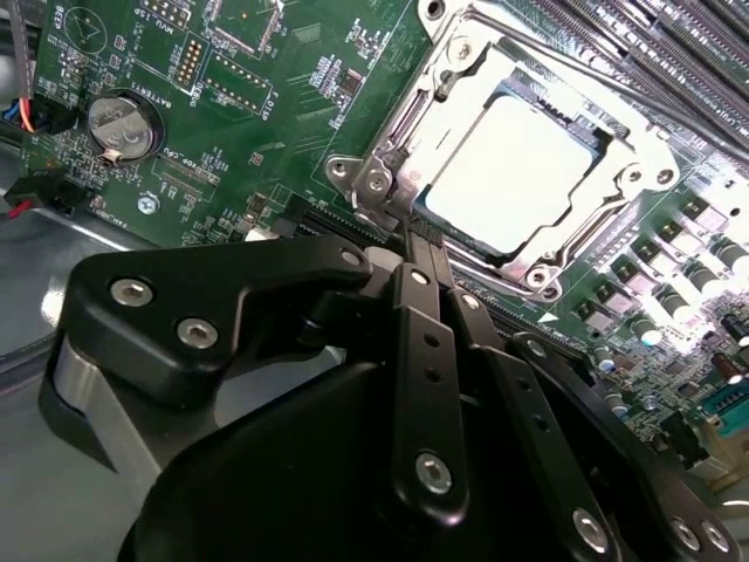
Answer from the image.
<question>What's the distance to the cpu cover at (386, 177) from the camera position? Give it in m. Return JSON.</question>
<answer>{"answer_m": 0.150}</answer>
<question>Give me the width of the coin battery at (121, 125), please. Give it in m. Return JSON.</question>
<answer>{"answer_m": 0.023}</answer>
<question>How far is the cpu cover at (386, 177) to the coin battery at (121, 125)? Give it in m. Return JSON.</question>
<answer>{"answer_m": 0.085}</answer>
<question>How much distance separates the camera from the coin battery at (121, 125)? Give it in m. Return JSON.</question>
<answer>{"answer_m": 0.144}</answer>
